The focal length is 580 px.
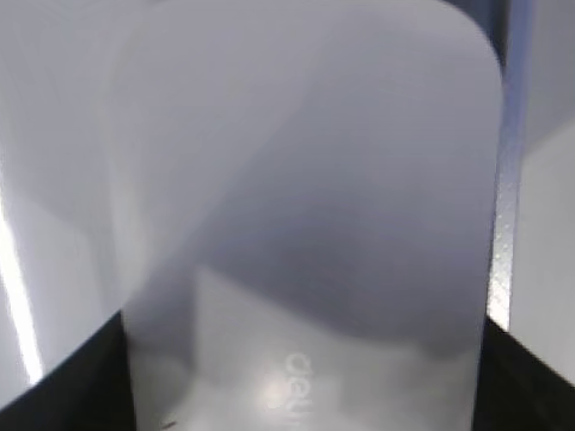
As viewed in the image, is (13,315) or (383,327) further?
(13,315)

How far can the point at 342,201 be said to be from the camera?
0.091 m

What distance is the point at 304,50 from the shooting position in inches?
3.32

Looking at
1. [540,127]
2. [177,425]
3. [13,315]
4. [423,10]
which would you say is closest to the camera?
[423,10]

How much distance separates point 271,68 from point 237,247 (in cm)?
2.8

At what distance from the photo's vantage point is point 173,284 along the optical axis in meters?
0.096

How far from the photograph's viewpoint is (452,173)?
8.9cm

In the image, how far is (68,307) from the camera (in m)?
0.185

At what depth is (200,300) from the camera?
0.317 feet

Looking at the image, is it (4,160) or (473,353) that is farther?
(4,160)

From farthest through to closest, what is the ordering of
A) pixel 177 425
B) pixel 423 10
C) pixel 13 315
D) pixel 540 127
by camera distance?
pixel 13 315 → pixel 540 127 → pixel 177 425 → pixel 423 10

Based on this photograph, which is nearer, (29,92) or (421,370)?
(421,370)

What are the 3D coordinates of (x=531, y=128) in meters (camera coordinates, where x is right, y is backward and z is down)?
(0.063, -0.151, -0.023)

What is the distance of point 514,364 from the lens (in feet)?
0.298

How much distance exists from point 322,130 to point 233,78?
15 millimetres

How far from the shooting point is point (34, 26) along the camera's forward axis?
0.507 feet

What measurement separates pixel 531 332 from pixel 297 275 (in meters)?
0.108

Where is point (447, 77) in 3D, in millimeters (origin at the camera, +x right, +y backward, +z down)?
(23, -85, -20)

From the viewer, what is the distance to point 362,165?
89mm

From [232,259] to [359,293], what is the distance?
0.84 inches

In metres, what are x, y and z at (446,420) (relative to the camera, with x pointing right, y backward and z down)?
(0.028, -0.102, 0.036)

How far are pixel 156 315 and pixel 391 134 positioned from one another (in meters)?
0.048
